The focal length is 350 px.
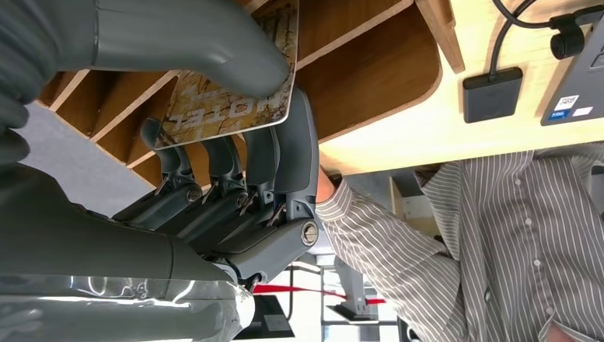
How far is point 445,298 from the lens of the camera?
48.5 cm

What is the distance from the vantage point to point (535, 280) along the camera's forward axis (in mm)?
458

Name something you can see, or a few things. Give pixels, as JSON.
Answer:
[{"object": "brown patterned card", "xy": [225, 95]}]

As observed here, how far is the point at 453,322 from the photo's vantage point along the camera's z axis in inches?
18.91

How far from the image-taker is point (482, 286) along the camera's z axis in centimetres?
47.8

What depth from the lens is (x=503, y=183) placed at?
1.716 ft
